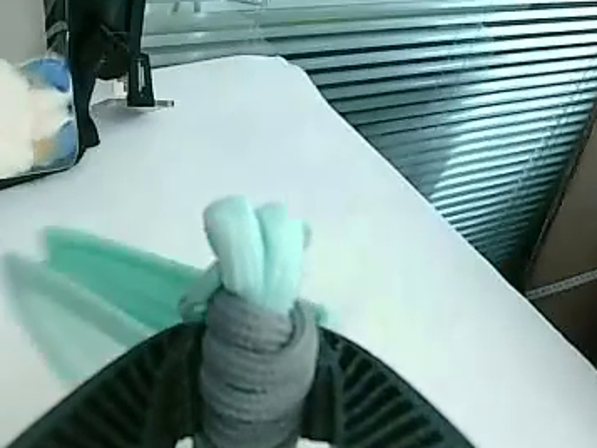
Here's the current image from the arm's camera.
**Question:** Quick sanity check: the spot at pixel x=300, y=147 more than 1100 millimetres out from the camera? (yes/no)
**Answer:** No

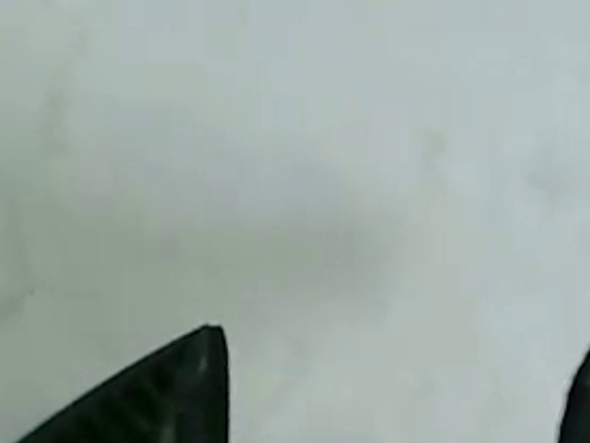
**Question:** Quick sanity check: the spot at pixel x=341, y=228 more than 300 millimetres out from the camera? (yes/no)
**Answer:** No

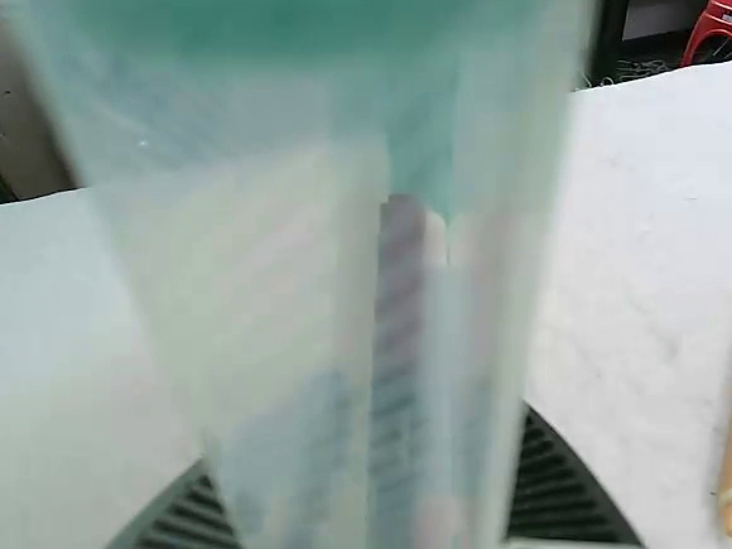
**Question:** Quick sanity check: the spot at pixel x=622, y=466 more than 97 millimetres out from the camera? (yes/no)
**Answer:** Yes

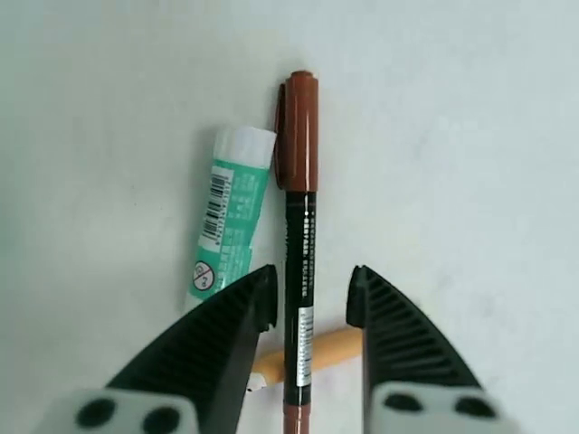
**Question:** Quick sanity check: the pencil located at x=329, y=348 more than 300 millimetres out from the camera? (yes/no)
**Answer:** No

